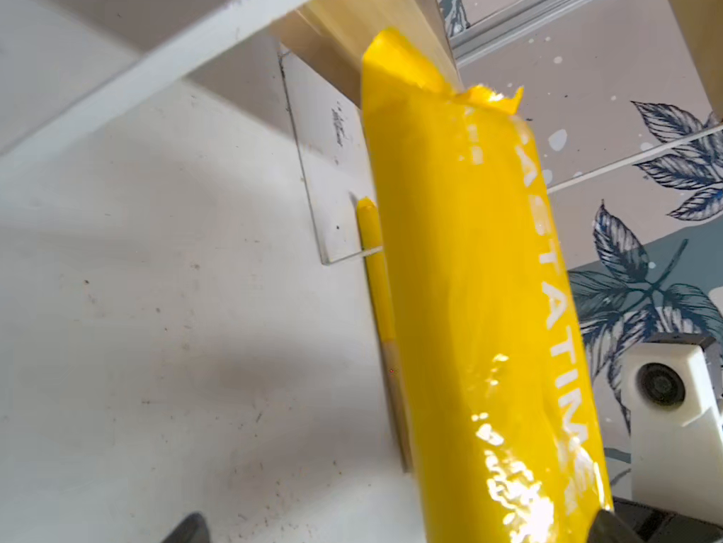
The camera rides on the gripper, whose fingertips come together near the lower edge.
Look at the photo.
TCP approach offset of the yellow pack at [510, 471]: 4cm
L/R of the yellow pack at [510, 471] w.r.t. gripper: right
